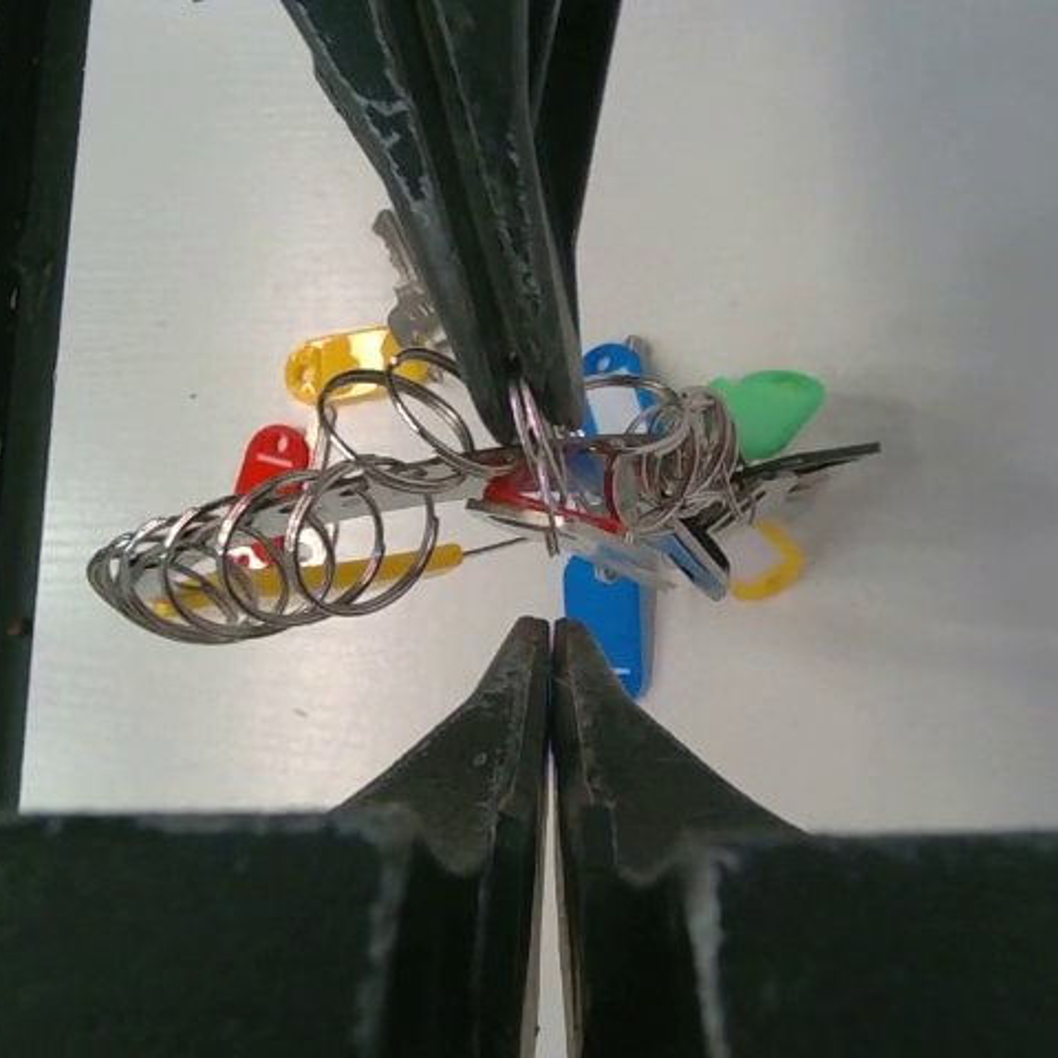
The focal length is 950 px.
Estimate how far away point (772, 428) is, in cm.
27.0
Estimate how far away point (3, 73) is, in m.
0.347
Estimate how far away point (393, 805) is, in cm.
7.9
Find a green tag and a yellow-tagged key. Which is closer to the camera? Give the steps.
Green tag: pixel (774, 397), depth ≈ 27.1 cm
Yellow-tagged key: pixel (333, 353), depth ≈ 30.3 cm
Depths: 27.1 < 30.3
Closer to the camera: green tag
